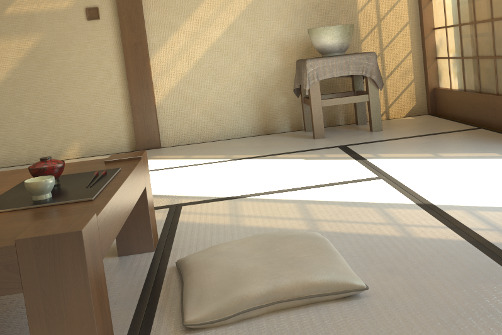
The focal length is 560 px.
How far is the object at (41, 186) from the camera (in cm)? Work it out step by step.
Edge pixels: (24, 184), (54, 184)
True span ≈ 8.0 cm
Apparent span = 54 − 24 = 30 px
Depth = focal length × true span / apparent span = 560 × 8.0 / 30 = 149.3 cm
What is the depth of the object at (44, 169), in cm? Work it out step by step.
Edge pixels: (28, 166), (59, 176)
True span ≈ 9.5 cm
Apparent span = √((59 − 28)² + (176 − 166)²) = 33 px
Depth = focal length × true span / apparent span = 560 × 9.5 / 33 = 161.2 cm
